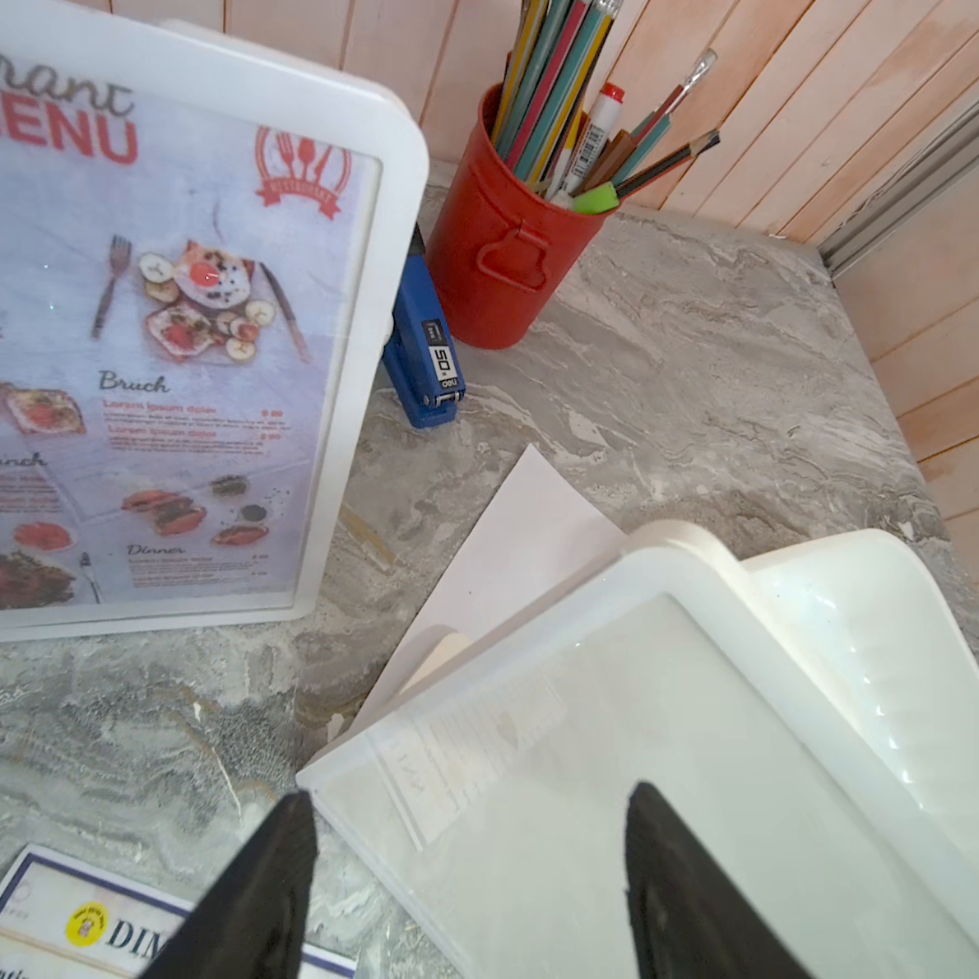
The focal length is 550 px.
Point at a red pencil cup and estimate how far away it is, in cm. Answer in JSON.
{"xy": [508, 243], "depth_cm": 30.5}
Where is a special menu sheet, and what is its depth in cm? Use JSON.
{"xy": [25, 274], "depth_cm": 12.3}
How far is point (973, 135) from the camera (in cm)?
54.3
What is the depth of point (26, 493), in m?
0.170
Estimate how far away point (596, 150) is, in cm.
32.0
